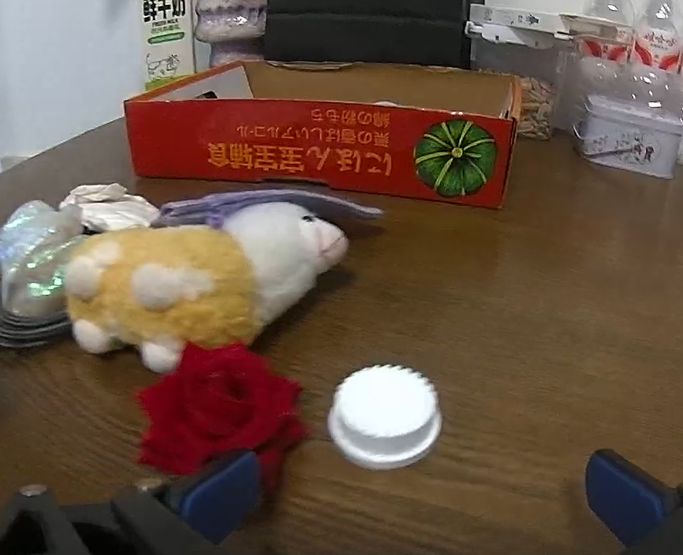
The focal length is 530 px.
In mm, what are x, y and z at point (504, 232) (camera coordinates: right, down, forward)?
(108, -31, 343)

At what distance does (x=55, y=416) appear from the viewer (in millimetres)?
204

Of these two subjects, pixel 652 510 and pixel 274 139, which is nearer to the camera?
pixel 652 510

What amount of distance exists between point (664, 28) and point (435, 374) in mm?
536

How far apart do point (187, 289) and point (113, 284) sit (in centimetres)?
4.4

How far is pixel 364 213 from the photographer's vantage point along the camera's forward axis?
1.053 ft

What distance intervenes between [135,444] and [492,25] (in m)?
0.514

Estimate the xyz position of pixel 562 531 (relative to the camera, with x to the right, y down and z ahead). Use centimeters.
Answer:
(7.2, 8.5, 15.1)

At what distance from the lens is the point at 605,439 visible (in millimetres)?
184

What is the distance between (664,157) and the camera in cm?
46.4

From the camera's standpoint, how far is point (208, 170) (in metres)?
0.432

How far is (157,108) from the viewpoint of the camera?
41.2 cm

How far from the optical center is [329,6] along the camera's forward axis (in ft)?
1.891

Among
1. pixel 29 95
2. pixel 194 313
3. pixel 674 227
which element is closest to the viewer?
pixel 194 313

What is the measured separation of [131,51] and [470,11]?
2.144ft

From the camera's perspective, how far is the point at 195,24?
2.139ft

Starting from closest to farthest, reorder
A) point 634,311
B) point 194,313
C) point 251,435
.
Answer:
point 251,435, point 194,313, point 634,311

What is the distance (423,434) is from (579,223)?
9.88 inches

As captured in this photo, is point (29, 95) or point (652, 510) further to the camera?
point (29, 95)

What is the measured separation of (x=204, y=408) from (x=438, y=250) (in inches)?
7.58

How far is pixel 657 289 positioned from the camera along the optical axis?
0.926 ft

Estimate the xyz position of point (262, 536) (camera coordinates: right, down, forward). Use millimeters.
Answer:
(-28, 83, 157)
